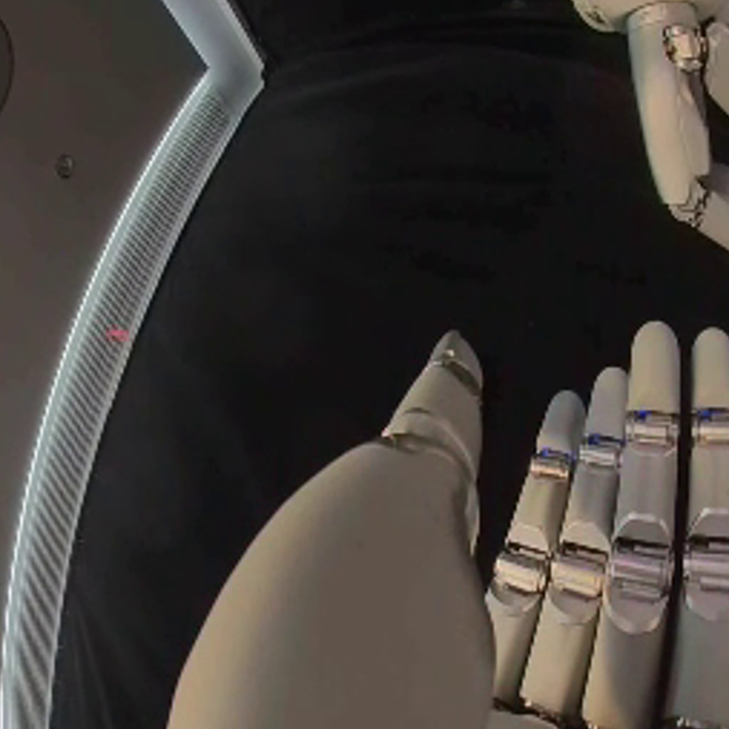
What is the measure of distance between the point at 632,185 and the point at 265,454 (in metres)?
0.868

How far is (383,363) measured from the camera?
0.738 meters

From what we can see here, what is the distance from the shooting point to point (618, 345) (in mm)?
559

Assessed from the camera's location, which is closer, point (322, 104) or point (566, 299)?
point (566, 299)

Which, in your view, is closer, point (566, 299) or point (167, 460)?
point (566, 299)

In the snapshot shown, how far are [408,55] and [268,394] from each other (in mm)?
923

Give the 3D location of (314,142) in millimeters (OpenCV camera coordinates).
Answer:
(-160, -530, 1126)

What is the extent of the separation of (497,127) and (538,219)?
0.852ft

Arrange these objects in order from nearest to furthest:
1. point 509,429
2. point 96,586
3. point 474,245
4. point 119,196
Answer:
1. point 509,429
2. point 474,245
3. point 96,586
4. point 119,196

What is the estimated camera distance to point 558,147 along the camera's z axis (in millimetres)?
755

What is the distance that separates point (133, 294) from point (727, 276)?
154.7 centimetres

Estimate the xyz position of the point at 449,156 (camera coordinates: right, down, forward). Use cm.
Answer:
(18.0, -39.5, 86.9)

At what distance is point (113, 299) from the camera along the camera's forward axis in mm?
1150

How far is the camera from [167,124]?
4.091 feet

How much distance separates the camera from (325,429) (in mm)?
743

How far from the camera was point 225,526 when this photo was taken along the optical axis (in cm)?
77.8

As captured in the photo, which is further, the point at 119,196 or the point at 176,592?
the point at 119,196

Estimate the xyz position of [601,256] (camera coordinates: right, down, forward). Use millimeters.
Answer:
(418, -178, 626)

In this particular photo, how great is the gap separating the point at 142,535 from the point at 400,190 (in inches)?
36.26

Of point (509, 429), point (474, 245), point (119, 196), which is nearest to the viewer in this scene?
point (509, 429)

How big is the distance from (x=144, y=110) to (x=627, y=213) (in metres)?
1.438

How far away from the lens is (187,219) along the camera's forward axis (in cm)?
130.4

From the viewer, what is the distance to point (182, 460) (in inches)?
35.61
